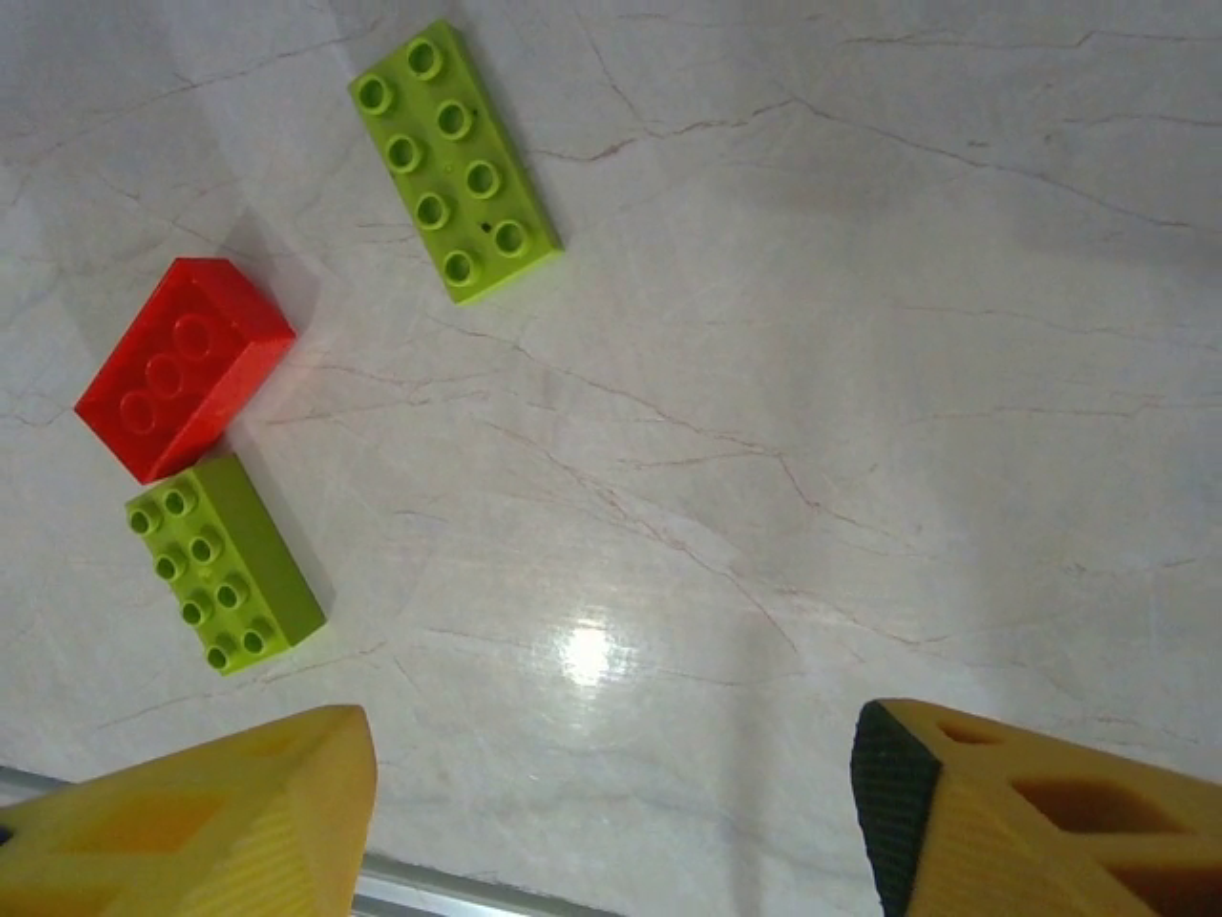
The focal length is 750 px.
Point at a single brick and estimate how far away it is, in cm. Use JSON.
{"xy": [457, 157], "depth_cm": 19.0}
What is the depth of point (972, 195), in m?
0.17
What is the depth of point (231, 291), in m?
0.21
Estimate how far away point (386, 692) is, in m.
0.25
